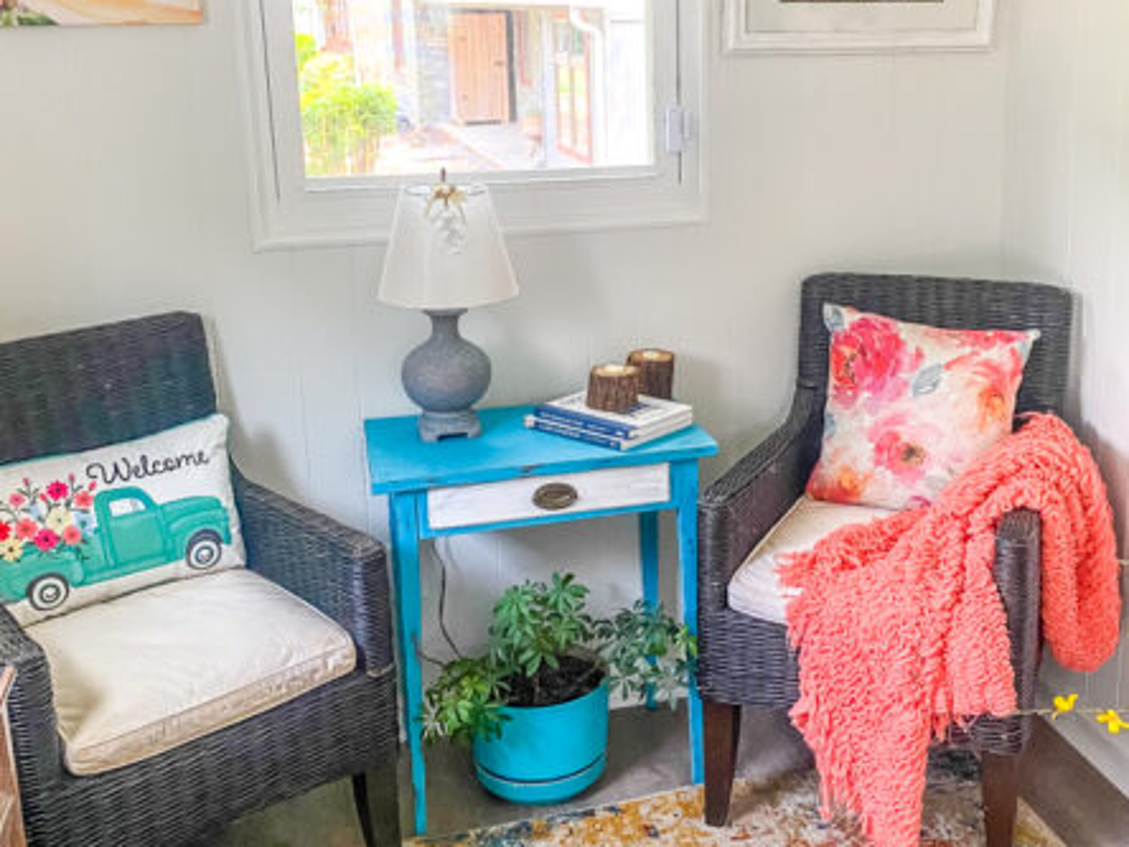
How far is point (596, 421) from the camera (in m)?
2.641
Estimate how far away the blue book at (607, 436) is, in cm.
261.3
